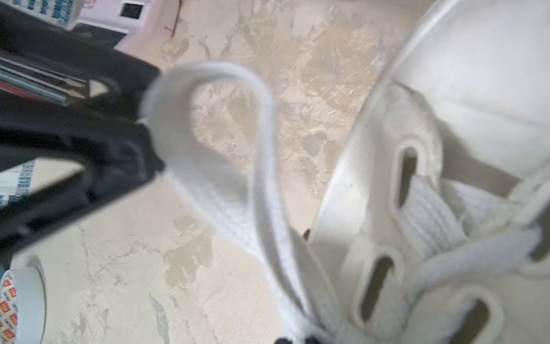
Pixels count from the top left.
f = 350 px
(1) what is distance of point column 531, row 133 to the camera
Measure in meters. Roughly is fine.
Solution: 0.08 m
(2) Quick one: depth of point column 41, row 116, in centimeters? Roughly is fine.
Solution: 7 cm
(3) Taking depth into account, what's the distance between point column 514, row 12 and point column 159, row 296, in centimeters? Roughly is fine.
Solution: 27 cm
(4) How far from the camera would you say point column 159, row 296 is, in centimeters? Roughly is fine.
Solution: 27 cm
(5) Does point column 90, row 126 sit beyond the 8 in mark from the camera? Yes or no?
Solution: no
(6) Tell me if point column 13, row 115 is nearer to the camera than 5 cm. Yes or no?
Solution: no
